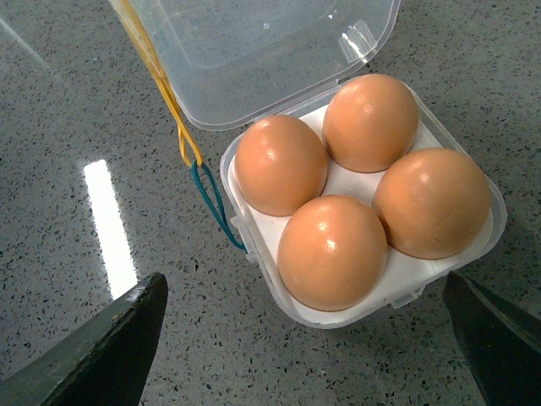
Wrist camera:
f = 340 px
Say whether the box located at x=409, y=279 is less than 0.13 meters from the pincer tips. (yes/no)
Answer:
yes
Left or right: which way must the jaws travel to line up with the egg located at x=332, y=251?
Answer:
right
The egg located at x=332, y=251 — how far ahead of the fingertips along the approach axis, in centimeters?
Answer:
1.9 centimeters
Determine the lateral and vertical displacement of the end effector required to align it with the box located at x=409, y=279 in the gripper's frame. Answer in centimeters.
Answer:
4.7 centimeters right / 2.2 centimeters down
